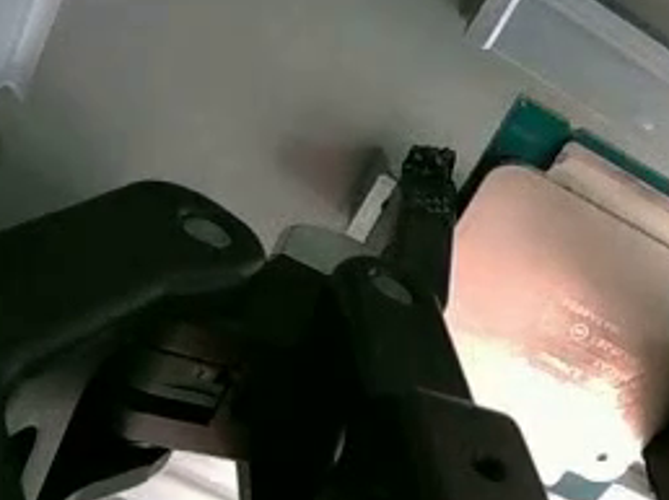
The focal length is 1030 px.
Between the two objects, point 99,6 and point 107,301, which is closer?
point 107,301

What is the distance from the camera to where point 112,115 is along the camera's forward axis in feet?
0.709

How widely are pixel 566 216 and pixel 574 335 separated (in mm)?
18

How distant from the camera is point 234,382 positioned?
0.348ft

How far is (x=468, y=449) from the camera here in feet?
0.276

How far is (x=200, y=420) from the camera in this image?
0.351ft

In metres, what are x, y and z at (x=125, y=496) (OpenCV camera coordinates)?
(-0.053, 0.063, 0.268)

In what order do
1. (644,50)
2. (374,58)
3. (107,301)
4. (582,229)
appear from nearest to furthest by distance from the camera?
(107,301) < (582,229) < (644,50) < (374,58)

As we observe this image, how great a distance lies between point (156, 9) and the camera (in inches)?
8.10

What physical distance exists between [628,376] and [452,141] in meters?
0.077

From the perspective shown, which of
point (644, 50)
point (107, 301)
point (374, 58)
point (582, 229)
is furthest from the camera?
point (374, 58)

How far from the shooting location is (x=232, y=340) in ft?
0.343

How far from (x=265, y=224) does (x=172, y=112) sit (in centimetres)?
2.8

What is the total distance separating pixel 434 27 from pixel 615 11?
0.111 ft

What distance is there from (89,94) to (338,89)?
1.93 inches

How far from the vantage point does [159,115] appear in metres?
0.214

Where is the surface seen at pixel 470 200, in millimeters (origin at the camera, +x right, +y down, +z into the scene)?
(18, -6, 135)

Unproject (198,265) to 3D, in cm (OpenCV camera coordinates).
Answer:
(-1.3, 0.2, 10.4)

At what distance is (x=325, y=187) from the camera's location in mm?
215

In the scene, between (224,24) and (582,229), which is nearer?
(582,229)

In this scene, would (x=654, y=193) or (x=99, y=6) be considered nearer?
(x=654, y=193)

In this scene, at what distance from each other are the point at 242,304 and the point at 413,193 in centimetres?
3.7

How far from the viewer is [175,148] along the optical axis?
0.713ft
